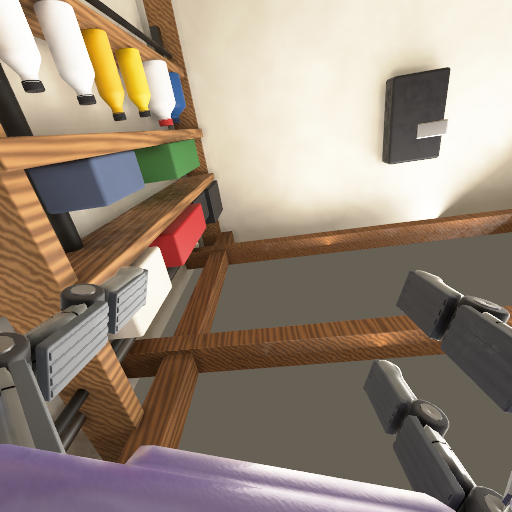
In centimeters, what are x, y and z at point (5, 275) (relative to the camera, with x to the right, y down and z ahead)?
(-56.5, 4.4, 61.0)

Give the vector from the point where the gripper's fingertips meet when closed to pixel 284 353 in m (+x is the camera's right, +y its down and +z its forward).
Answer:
(0.109, 0.364, 0.945)

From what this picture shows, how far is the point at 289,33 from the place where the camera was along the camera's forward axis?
5.820 ft

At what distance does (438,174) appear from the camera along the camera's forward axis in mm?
2121

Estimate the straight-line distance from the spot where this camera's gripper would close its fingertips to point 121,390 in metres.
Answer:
0.843

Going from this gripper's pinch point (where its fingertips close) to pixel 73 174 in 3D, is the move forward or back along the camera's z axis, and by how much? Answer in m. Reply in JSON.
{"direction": "forward", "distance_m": 0.620}

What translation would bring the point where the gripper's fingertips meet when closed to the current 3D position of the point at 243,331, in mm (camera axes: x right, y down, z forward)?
(-59, 292, 1004)

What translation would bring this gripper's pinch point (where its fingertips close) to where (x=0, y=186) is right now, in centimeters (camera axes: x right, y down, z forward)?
(-49.8, -16.3, 37.7)

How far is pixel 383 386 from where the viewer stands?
136 mm

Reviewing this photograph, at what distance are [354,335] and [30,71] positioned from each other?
1254mm

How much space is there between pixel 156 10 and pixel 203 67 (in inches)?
16.21

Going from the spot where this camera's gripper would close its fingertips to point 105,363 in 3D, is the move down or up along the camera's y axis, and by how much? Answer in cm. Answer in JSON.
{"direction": "down", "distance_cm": 26.4}

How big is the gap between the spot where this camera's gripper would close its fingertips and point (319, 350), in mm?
1024

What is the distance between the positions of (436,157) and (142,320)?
7.112 feet

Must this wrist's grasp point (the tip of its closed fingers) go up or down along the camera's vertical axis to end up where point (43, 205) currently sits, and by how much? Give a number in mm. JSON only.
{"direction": "up", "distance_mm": 182}

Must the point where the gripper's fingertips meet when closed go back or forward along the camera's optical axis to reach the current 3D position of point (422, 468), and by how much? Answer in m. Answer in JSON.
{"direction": "back", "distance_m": 0.042}

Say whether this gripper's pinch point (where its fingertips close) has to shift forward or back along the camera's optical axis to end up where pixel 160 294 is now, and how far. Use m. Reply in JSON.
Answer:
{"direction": "forward", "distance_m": 0.788}

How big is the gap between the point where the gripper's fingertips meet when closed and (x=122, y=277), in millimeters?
73

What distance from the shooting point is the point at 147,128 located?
5.547 feet

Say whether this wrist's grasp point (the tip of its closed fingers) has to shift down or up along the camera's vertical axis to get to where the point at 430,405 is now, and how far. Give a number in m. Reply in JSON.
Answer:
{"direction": "down", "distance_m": 0.039}
